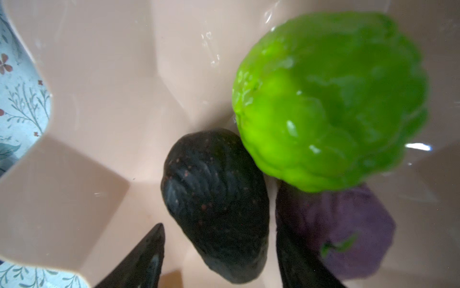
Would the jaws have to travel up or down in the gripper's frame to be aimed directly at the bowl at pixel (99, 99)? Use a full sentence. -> For pointing at the bowl at pixel (99, 99), the required vertical shift in the gripper's frame is up.
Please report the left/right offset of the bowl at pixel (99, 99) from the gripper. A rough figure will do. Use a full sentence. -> With respect to the gripper tips, the lateral displacement of the bowl at pixel (99, 99) is 6 centimeters to the left.
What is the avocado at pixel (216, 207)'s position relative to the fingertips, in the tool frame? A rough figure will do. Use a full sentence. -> Along the gripper's own axes, the avocado at pixel (216, 207) is offset from the fingertips by 0 centimeters to the left, 3 centimeters up and 1 centimeter back.
